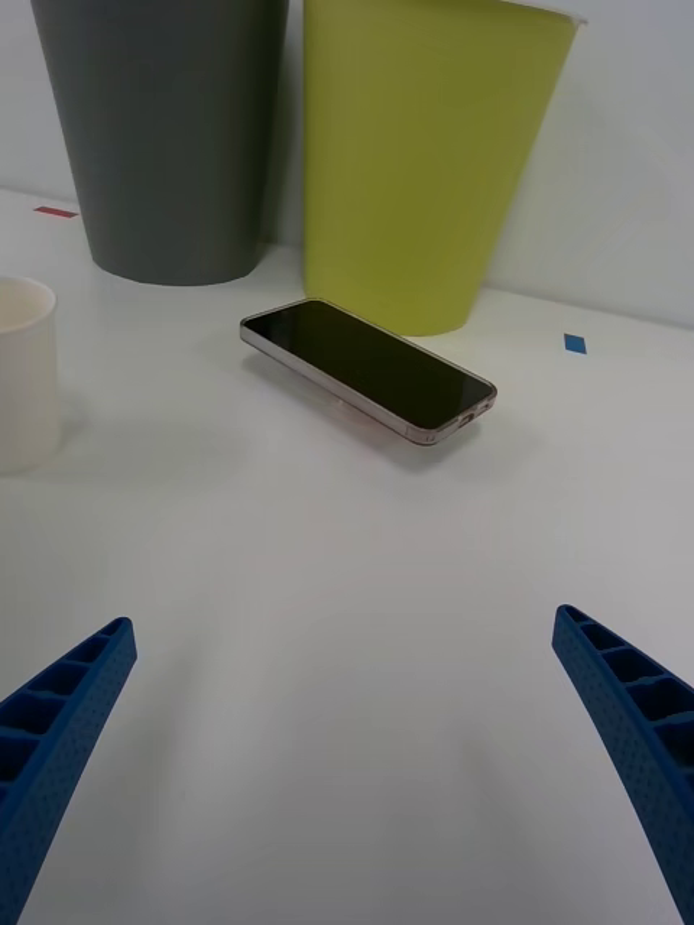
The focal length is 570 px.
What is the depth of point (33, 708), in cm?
11.5
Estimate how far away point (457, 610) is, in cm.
26.1
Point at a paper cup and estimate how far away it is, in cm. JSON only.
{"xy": [22, 377], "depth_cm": 27.2}
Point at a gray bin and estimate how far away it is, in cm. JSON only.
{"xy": [165, 130], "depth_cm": 41.6}
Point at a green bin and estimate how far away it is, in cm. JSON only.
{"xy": [427, 159], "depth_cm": 39.0}
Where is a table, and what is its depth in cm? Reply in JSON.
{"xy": [349, 580], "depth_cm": 26.6}
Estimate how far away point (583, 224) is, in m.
0.552
